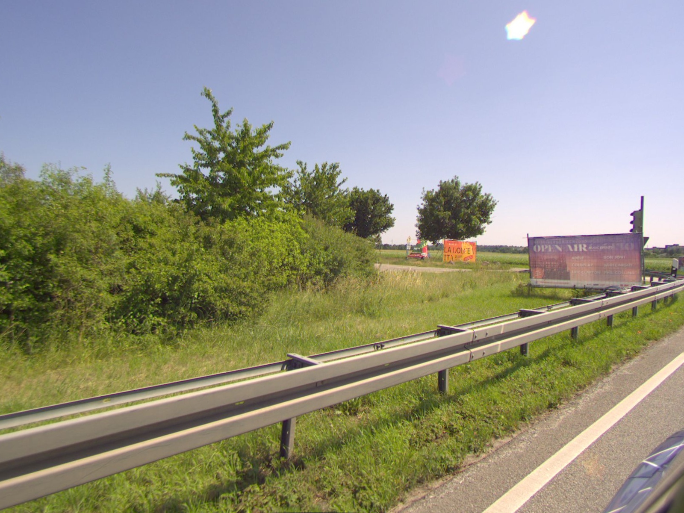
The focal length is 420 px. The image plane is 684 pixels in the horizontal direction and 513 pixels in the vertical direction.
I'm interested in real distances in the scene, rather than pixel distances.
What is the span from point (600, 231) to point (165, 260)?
13734 mm

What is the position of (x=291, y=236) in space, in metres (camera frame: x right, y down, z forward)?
(-1.65, -0.64, 13.83)

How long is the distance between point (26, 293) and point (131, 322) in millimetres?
1548

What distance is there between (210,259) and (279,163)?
6429mm

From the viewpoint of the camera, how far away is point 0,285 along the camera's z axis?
20.0 feet

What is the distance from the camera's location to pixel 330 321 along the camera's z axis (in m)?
9.44

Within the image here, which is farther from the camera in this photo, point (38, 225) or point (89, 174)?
point (89, 174)

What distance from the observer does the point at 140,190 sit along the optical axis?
12.3 m

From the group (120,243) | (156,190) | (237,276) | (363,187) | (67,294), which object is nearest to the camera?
(67,294)

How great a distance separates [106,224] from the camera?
22.0 feet

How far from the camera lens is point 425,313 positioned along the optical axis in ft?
36.2

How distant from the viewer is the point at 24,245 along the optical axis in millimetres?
5984

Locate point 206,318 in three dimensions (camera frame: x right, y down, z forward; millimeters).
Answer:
(-2571, 1127, 7931)

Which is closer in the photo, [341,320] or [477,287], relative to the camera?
[341,320]

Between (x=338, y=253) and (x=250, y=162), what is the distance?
446 centimetres

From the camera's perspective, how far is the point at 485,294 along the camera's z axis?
16326mm

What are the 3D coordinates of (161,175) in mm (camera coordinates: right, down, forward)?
(-5702, -2466, 13088)

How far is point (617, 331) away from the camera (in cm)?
776

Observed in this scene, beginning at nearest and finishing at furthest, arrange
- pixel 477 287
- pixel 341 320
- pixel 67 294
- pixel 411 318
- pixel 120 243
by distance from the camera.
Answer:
pixel 67 294 → pixel 120 243 → pixel 341 320 → pixel 411 318 → pixel 477 287

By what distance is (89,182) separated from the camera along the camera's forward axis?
6702 millimetres

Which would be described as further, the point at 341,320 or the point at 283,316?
the point at 341,320

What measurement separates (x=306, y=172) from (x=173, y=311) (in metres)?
16.3

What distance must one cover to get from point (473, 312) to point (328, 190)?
13.2 meters
